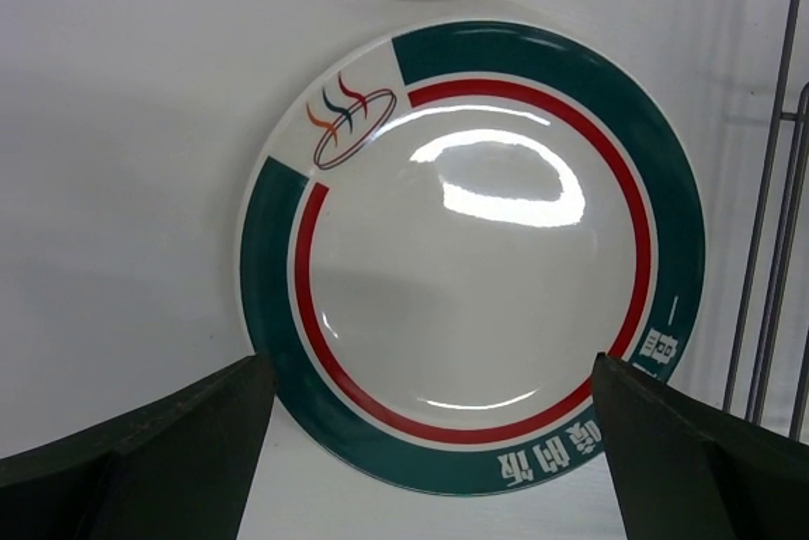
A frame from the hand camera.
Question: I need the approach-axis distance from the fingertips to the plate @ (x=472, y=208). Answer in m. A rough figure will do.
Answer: It's 0.10 m.

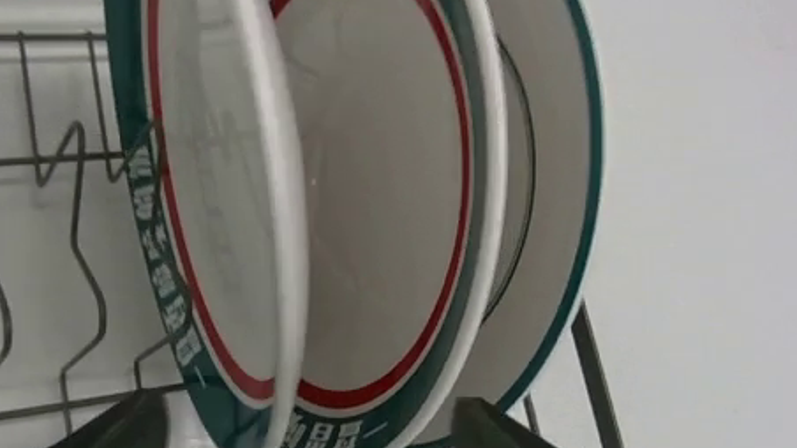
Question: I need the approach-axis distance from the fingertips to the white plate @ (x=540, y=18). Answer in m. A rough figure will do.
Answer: It's 0.10 m.

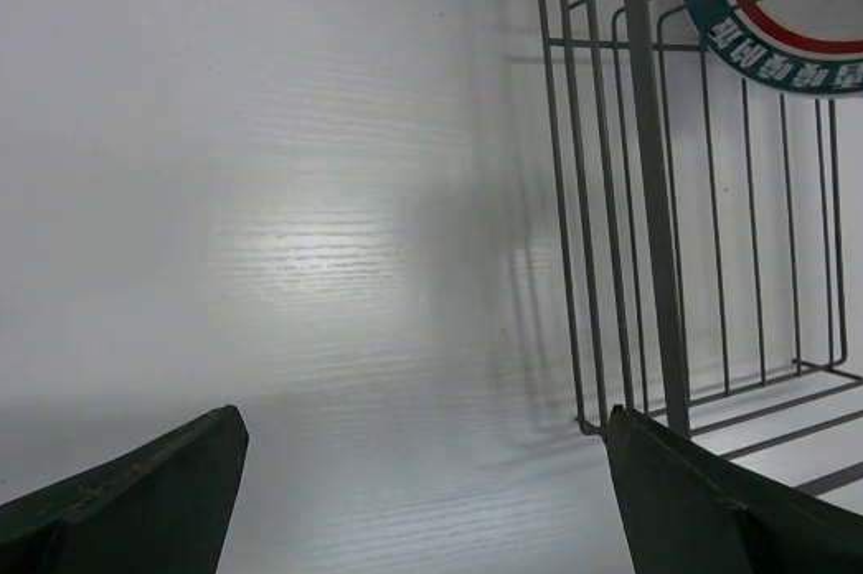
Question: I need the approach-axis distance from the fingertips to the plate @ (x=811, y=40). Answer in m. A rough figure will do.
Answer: It's 0.23 m.

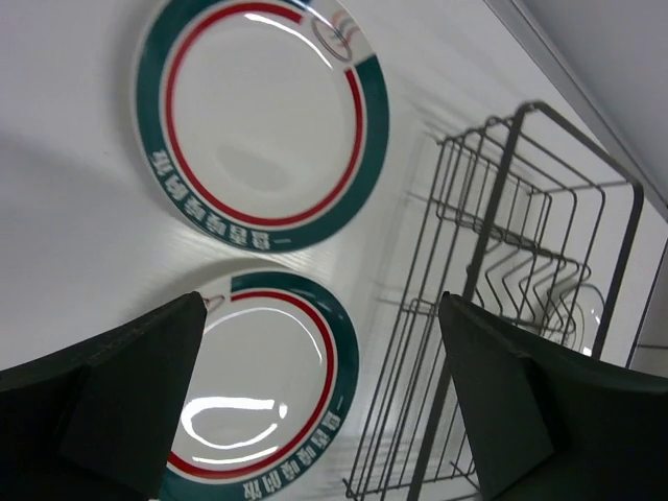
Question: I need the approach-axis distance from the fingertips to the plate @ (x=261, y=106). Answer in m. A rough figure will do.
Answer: It's 0.19 m.

